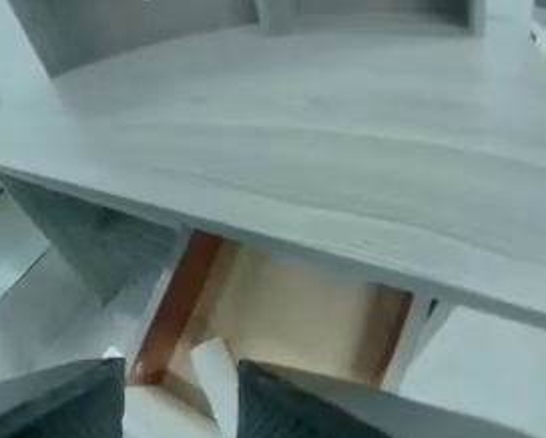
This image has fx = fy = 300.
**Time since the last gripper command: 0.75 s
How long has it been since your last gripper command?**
0.75 seconds

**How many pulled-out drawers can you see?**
I can see one pulled-out drawer.

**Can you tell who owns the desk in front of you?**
No, I can't tell from the photo who owns it.

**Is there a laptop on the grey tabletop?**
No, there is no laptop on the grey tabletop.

**What is the range offset of the spot at pixel (432, 101) behind the spot at pixel (237, 189)?**
~1.5 inches

